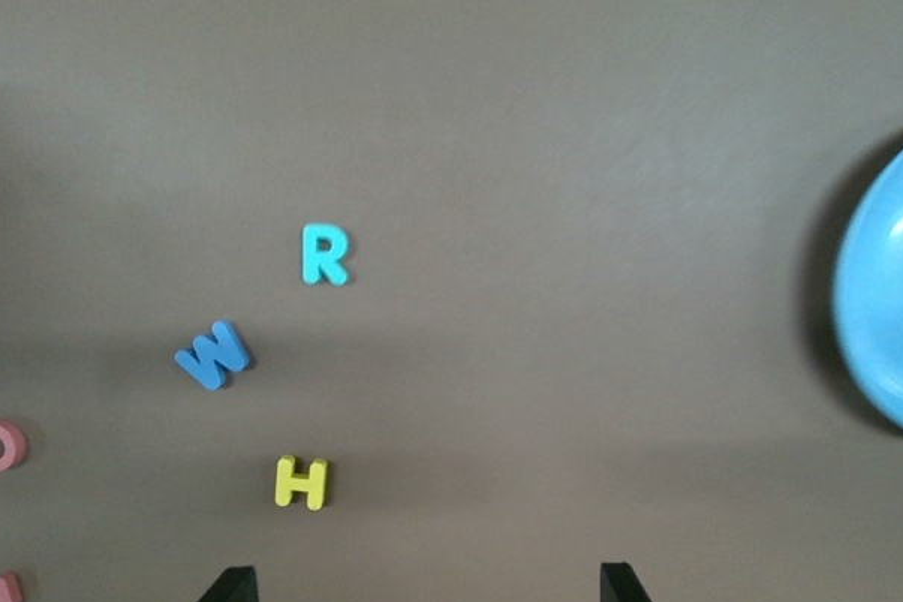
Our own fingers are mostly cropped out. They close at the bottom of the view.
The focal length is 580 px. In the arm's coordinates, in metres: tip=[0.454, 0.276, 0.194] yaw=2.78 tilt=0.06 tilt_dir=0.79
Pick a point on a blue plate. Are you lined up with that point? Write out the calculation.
Blue plate: at (890, 273)
Spot straight below the gripper: (456, 403)
Gap right in the picture ≈ 0.260 m
Gap up in the picture ≈ 0.077 m
Picture right, in the arm's axes = (cos(yaw), sin(yaw)) = (cos(2.78), sin(2.78)) = (-0.935, 0.354)
Picture up, in the arm's axes = (-sin(yaw), cos(yaw)) = (-0.354, -0.935)
Move = gap right × picture right + gap up × picture up = 0.260 × (-0.935, 0.354) + 0.077 × (-0.354, -0.935) = (-0.270, 0.020) m
Goal = tip + move = (0.454, 0.276) + (-0.270, 0.020) = (0.184, 0.296) m
Distance to move = √((-0.270)² + 0.020²) = 0.271 m
Lined up (within 0.02 m)? 0.271 ≥ 0.02, so no
